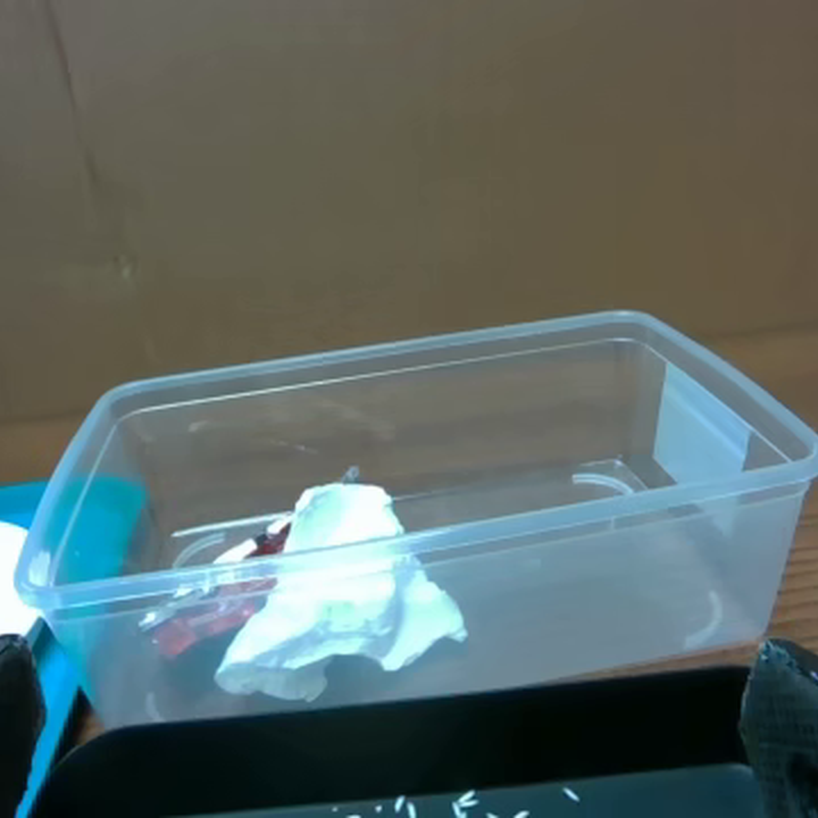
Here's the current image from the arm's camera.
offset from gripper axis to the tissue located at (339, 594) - 2 centimetres to the left / 11 centimetres down
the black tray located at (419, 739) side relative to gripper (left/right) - right
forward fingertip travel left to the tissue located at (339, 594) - 15 centimetres
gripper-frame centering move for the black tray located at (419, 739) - 1 centimetre to the right / 15 centimetres down
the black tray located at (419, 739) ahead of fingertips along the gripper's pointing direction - 12 centimetres
